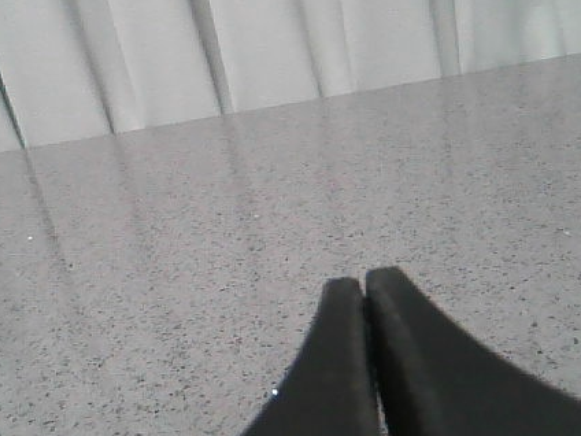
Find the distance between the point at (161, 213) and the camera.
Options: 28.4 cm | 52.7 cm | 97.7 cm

52.7 cm

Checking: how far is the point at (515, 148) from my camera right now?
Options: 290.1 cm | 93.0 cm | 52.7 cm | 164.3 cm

52.7 cm

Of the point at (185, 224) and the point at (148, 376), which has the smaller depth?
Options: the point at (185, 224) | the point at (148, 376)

the point at (148, 376)

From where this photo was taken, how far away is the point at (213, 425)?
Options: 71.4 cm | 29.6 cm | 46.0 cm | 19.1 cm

29.6 cm

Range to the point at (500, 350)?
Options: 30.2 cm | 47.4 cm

30.2 cm

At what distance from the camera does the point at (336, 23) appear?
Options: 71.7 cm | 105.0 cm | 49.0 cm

71.7 cm

